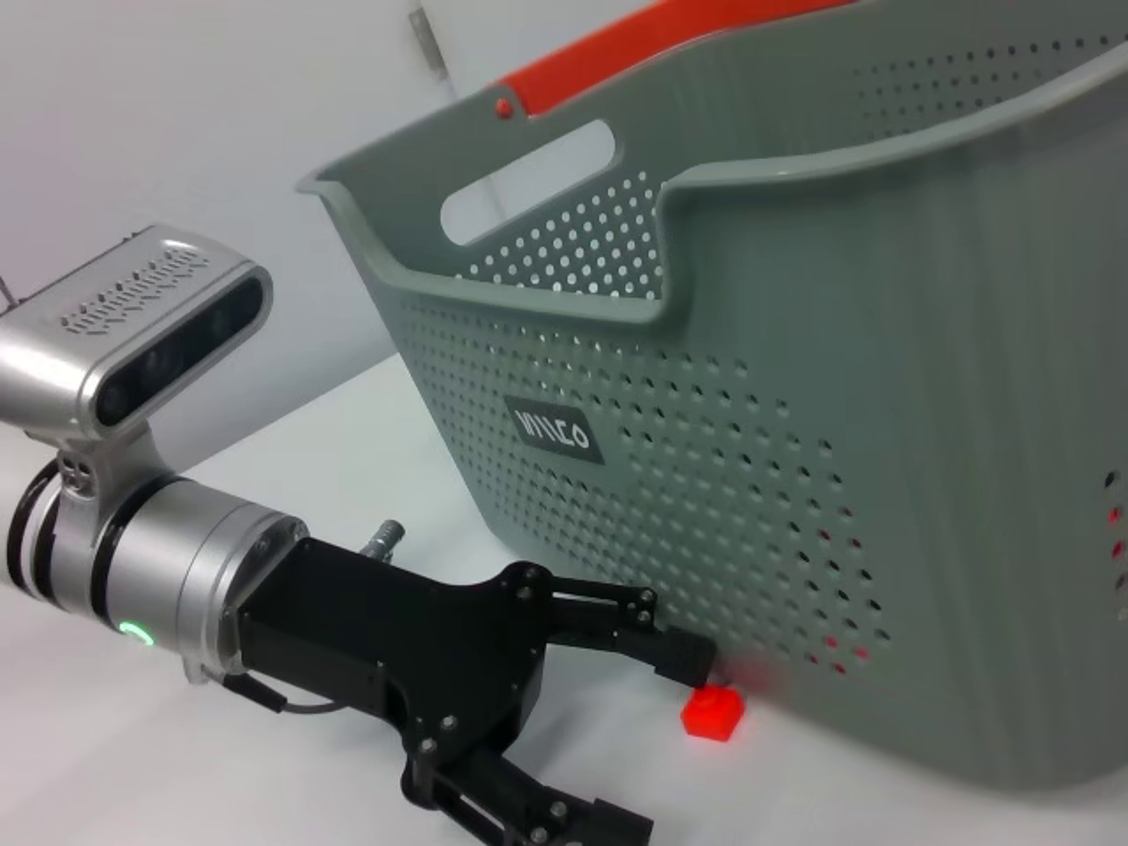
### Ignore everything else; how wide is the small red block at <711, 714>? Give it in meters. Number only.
0.018

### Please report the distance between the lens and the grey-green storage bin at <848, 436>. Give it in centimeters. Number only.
25.6

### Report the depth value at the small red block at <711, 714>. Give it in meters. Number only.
0.369

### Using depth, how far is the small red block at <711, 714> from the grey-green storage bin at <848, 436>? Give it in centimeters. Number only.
14.9

